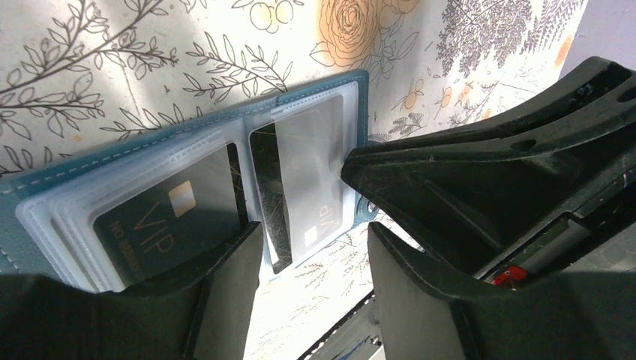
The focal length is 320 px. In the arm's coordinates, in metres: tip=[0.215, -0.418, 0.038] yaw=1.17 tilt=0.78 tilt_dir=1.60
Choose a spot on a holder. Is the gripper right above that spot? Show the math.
Holder: pixel (225, 161)
Where the gripper would land: (287, 204)
Error right in the picture ≈ -0.028 m
Error up in the picture ≈ 0.034 m
Picture right, in the arm's axes = (cos(yaw), sin(yaw)) = (cos(1.17), sin(1.17)) = (0.390, 0.921)
Picture up, in the arm's axes = (-sin(yaw), cos(yaw)) = (-0.921, 0.390)
Move = error right * picture right + error up * picture up = -0.028 * (0.390, 0.921) + 0.034 * (-0.921, 0.390) = (-0.042, -0.013) m
Target = tip + move = (0.215, -0.418) + (-0.042, -0.013) = (0.173, -0.431) m
Length of the move = sqrt((-0.042)^2 + (-0.013)^2) = 0.044 m
Lined up (within 0.02 m)? 0.044 >= 0.02, so no
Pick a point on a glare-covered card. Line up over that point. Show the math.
Glare-covered card: pixel (311, 176)
Where the gripper would land: (287, 204)
Error right in the picture ≈ 0.016 m
Error up in the picture ≈ 0.009 m
Picture right, in the arm's axes = (cos(yaw), sin(yaw)) = (cos(1.17), sin(1.17)) = (0.390, 0.921)
Picture up, in the arm's axes = (-sin(yaw), cos(yaw)) = (-0.921, 0.390)
Move = error right * picture right + error up * picture up = 0.016 * (0.390, 0.921) + 0.009 * (-0.921, 0.390) = (-0.002, 0.018) m
Target = tip + move = (0.215, -0.418) + (-0.002, 0.018) = (0.213, -0.400) m
Length of the move = sqrt((-0.002)^2 + 0.018^2) = 0.018 m
Lined up to begin with (within 0.02 m)? 0.018 < 0.02, so yes
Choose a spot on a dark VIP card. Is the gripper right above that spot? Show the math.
Dark VIP card: pixel (161, 225)
Where the gripper would land: (287, 204)
Error right in the picture ≈ -0.058 m
Error up in the picture ≈ 0.019 m (as if seen from straight overhead; perspective puts the point's pixel below the landing spot)
Picture right, in the arm's axes = (cos(yaw), sin(yaw)) = (cos(1.17), sin(1.17)) = (0.390, 0.921)
Picture up, in the arm's axes = (-sin(yaw), cos(yaw)) = (-0.921, 0.390)
Move = error right * picture right + error up * picture up = -0.058 * (0.390, 0.921) + 0.019 * (-0.921, 0.390) = (-0.040, -0.046) m
Target = tip + move = (0.215, -0.418) + (-0.040, -0.046) = (0.175, -0.464) m
Length of the move = sqrt((-0.040)^2 + (-0.046)^2) = 0.061 m
Lined up (within 0.02 m)? 0.061 >= 0.02, so no
